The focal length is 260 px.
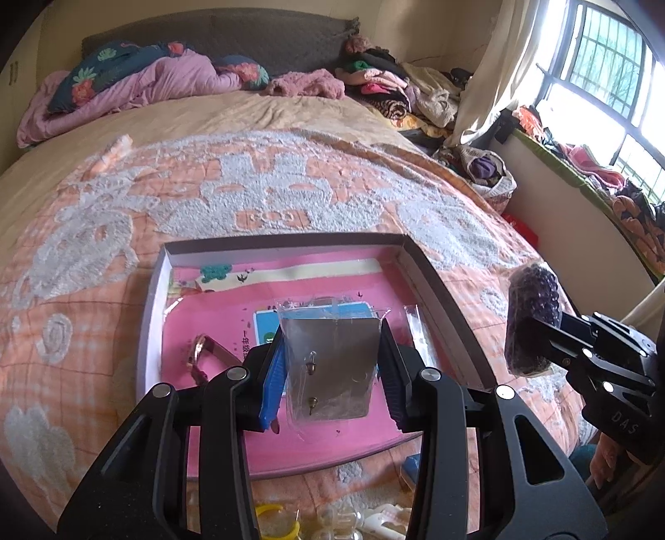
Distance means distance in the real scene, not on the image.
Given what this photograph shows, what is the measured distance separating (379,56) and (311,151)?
150.4cm

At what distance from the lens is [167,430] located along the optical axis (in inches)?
1.86

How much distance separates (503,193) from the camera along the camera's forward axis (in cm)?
120.2

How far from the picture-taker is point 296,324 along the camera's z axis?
0.101 metres

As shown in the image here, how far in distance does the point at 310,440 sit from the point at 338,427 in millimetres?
26

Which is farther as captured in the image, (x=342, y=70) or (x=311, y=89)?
(x=342, y=70)

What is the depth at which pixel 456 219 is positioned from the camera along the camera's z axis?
1.540ft

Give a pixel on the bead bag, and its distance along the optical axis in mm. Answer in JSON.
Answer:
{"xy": [532, 320], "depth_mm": 110}

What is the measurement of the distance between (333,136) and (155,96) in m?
0.998

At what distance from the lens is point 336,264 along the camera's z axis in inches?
12.25

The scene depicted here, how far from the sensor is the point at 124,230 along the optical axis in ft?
0.883

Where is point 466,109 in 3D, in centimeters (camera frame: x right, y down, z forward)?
(87.8, -101.4, 128.3)

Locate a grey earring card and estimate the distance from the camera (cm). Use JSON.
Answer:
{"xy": [330, 365], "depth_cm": 10.6}

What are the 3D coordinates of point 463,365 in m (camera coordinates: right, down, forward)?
(0.138, 0.105, 0.228)

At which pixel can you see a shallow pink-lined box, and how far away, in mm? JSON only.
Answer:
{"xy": [440, 299], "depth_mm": 275}

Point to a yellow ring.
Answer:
(282, 523)

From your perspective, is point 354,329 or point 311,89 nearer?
point 354,329

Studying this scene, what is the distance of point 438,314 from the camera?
0.897 feet

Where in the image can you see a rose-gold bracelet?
[203,353]

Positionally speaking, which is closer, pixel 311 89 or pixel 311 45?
pixel 311 89

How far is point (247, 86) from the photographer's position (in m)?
1.053

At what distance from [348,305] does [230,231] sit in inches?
7.05
